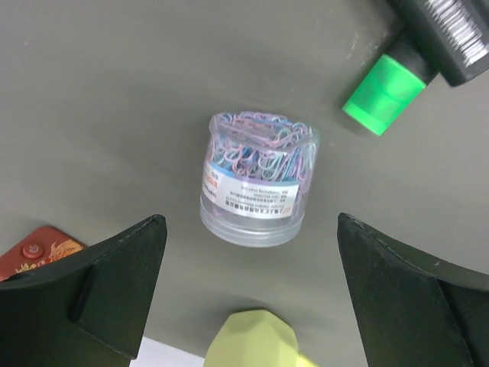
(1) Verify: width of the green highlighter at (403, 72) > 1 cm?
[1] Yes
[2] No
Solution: [1]
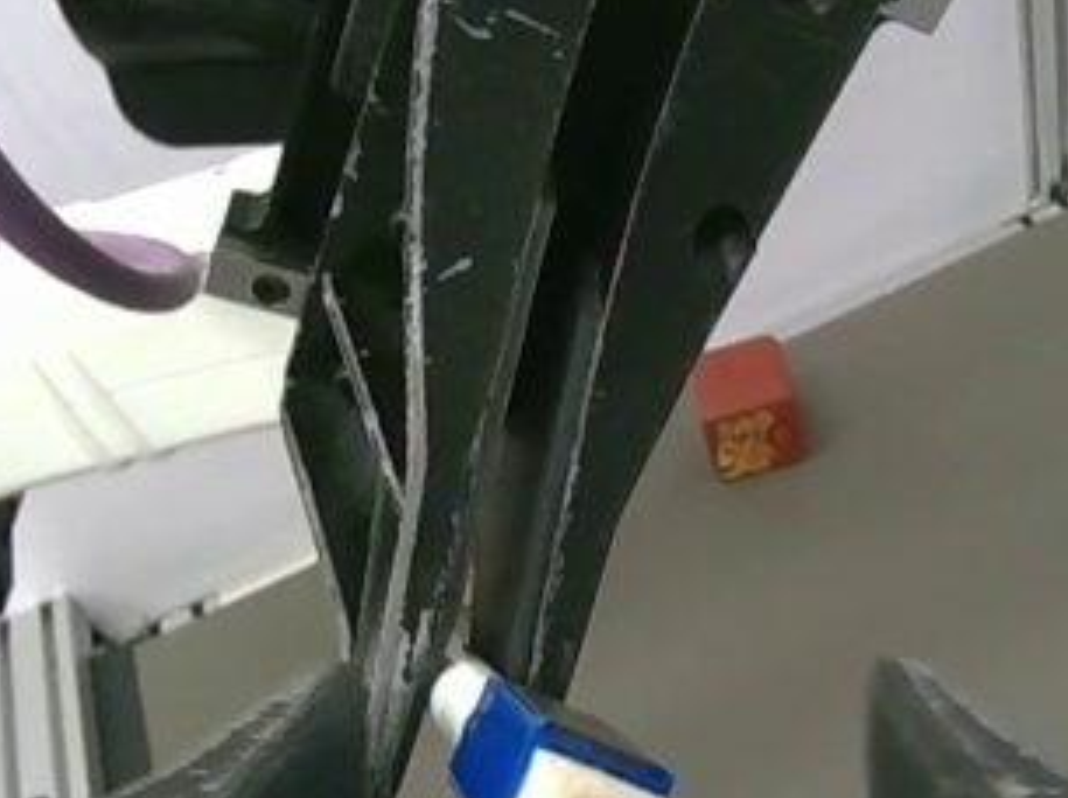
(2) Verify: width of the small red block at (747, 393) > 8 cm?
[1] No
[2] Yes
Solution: [1]
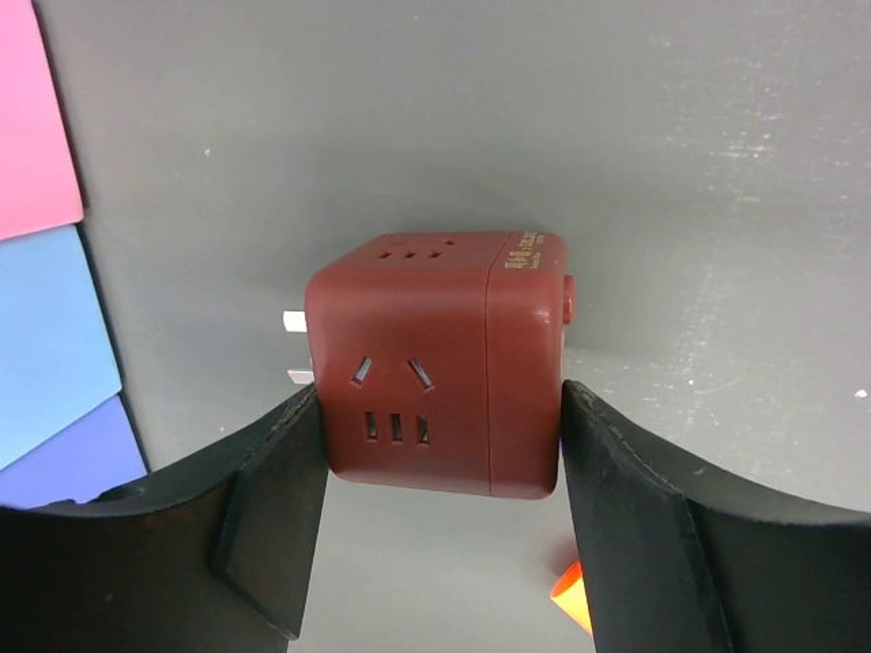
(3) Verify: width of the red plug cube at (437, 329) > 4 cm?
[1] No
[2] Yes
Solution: [2]
